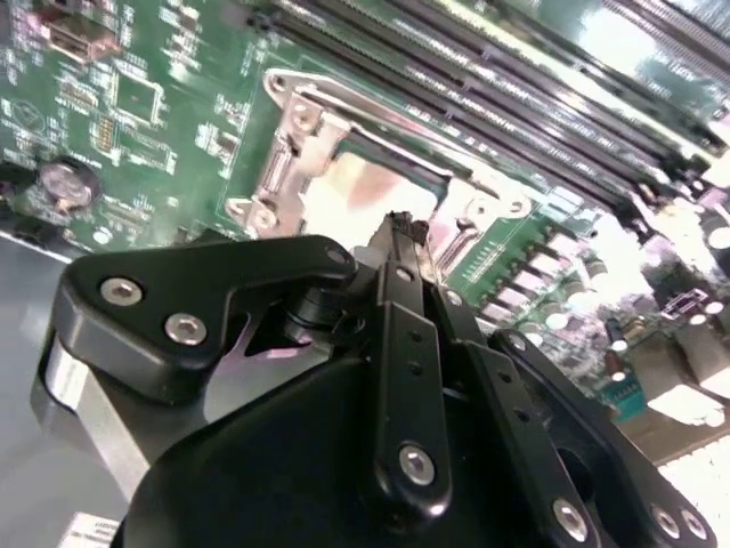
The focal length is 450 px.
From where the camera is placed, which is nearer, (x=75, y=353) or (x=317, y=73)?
(x=75, y=353)

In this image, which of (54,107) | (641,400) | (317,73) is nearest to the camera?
(317,73)

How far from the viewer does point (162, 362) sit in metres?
0.067

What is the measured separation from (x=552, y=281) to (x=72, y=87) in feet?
0.646

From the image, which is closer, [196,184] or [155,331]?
[155,331]

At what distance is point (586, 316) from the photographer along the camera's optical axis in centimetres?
19.5

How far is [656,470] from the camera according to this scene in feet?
0.300

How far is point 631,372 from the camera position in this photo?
0.694 ft

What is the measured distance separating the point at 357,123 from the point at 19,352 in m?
0.157

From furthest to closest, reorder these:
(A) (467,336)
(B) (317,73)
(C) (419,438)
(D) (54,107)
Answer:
(D) (54,107) > (B) (317,73) > (A) (467,336) > (C) (419,438)

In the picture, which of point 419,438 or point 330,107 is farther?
point 330,107

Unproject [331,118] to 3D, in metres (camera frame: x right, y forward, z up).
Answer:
(-0.011, 0.148, 0.050)

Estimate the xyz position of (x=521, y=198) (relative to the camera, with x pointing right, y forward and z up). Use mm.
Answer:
(57, 163, 27)

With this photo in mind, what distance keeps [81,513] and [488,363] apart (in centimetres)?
14.6

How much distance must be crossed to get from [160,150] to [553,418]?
0.161 meters

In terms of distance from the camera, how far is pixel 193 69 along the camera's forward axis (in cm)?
15.0

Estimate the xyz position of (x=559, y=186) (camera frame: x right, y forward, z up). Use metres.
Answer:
(0.068, 0.157, 0.030)

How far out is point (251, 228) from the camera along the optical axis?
0.604 ft

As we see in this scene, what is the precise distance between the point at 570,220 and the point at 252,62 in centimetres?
12.5

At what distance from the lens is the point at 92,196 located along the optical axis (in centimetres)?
18.6

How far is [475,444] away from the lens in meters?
0.081

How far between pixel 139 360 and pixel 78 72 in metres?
0.138

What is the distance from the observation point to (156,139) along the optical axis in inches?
6.65
